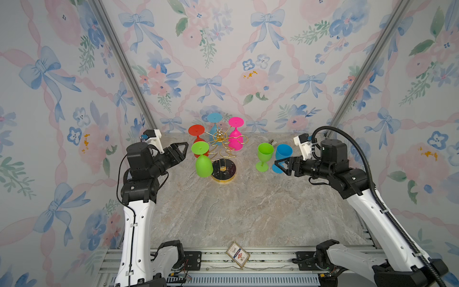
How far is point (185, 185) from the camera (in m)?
0.989
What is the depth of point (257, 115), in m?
1.161
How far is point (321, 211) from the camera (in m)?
0.901
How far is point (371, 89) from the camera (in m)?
0.890
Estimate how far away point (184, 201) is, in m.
0.934
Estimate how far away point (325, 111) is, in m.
1.121
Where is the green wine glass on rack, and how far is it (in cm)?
(204, 166), 81.8 cm
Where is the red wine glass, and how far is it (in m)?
(197, 130), 0.827 m
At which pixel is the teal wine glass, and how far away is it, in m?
(214, 118), 0.881 m
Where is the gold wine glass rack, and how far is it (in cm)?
(224, 169), 102.4 cm
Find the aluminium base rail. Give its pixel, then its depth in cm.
(267, 267), 74.4 cm
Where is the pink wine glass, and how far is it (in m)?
(236, 137), 0.807 m
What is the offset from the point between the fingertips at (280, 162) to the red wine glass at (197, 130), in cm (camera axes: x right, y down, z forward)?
-34.8, -13.9, 13.2
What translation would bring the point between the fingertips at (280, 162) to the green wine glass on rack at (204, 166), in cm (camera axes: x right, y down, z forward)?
-31.5, 2.6, 12.3
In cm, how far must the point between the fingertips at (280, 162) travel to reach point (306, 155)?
10.9
